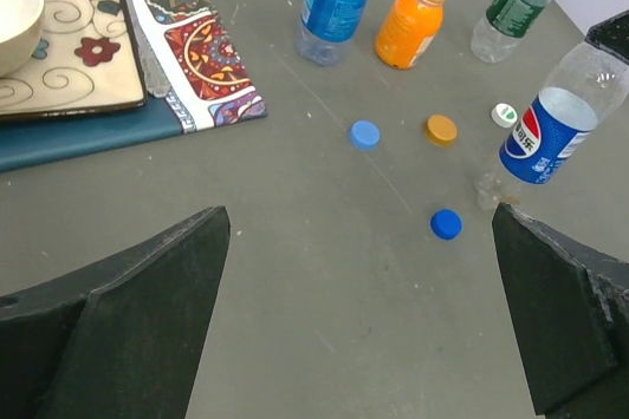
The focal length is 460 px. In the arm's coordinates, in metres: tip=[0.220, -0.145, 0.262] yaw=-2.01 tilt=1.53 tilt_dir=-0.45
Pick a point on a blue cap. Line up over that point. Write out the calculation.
Blue cap: pixel (446, 222)
Going straight down, the gripper lands at: (248, 381)
Gap right in the image ≈ 0.175 m
Gap up in the image ≈ 0.161 m
Image right, in the arm's axes = (cos(yaw), sin(yaw)) = (cos(-2.01), sin(-2.01)) = (-0.425, -0.905)
Image up, in the arm's axes = (-sin(yaw), cos(yaw)) = (0.905, -0.425)
Move = gap right · image right + gap up · image up = 0.175 · (-0.425, -0.905) + 0.161 · (0.905, -0.425) = (0.071, -0.227) m
Target = tip + move = (0.220, -0.145) + (0.071, -0.227) = (0.291, -0.372) m
Distance to move = √(0.071² + (-0.227)²) = 0.238 m
Lined up to begin with (within 0.02 m)? 0.238 ≥ 0.02, so no
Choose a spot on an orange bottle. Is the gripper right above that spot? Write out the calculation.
Orange bottle: pixel (412, 26)
Going straight down, the gripper lands at: (248, 381)
Gap right in the image ≈ 0.124 m
Gap up in the image ≈ 0.379 m
Image right, in the arm's axes = (cos(yaw), sin(yaw)) = (cos(-2.01), sin(-2.01)) = (-0.425, -0.905)
Image up, in the arm's axes = (-sin(yaw), cos(yaw)) = (0.905, -0.425)
Move = gap right · image right + gap up · image up = 0.124 · (-0.425, -0.905) + 0.379 · (0.905, -0.425) = (0.290, -0.273) m
Target = tip + move = (0.220, -0.145) + (0.290, -0.273) = (0.510, -0.418) m
Distance to move = √(0.290² + (-0.273)²) = 0.398 m
Lined up (within 0.02 m)? 0.398 ≥ 0.02, so no
